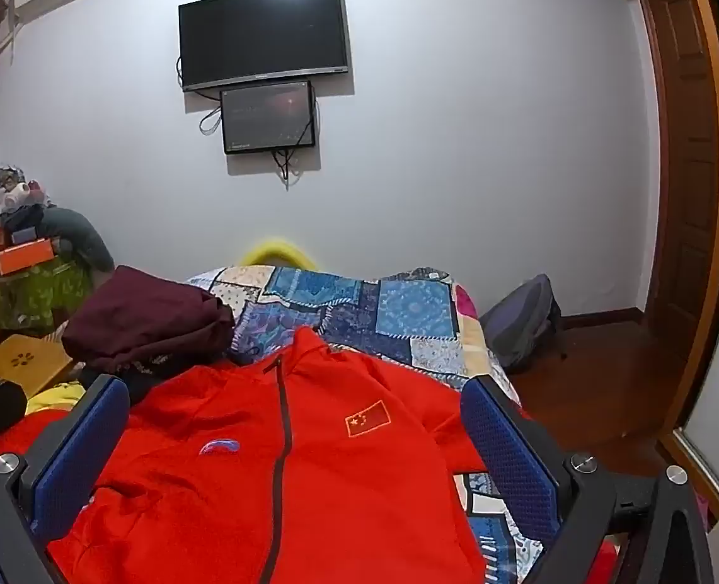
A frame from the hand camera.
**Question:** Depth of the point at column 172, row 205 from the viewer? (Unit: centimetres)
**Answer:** approx. 161cm

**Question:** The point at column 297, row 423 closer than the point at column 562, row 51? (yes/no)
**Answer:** yes

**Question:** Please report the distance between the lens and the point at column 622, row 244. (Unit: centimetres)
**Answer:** approx. 180cm

